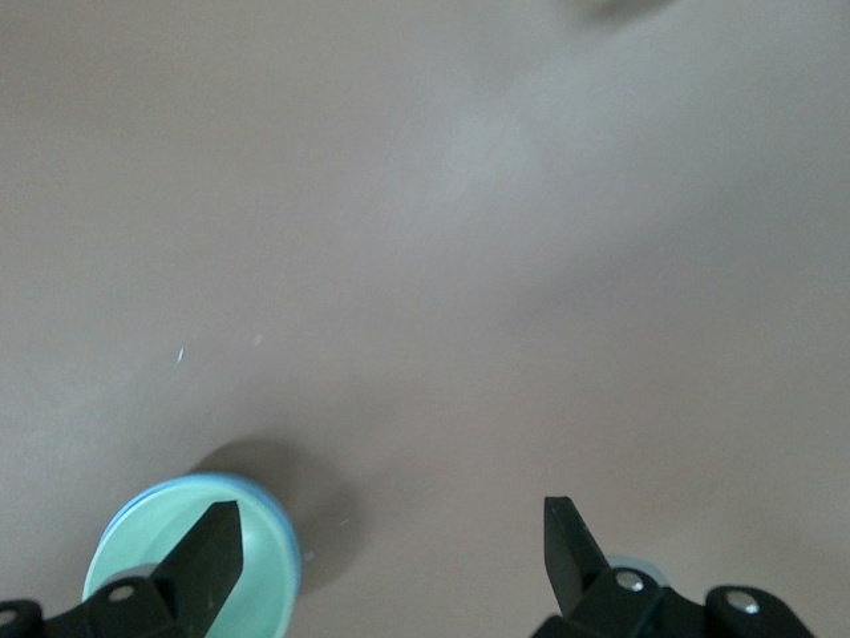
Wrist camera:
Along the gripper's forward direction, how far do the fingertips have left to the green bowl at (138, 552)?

16.3 cm

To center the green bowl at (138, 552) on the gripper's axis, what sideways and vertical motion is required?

17.9 cm left and 11.2 cm down

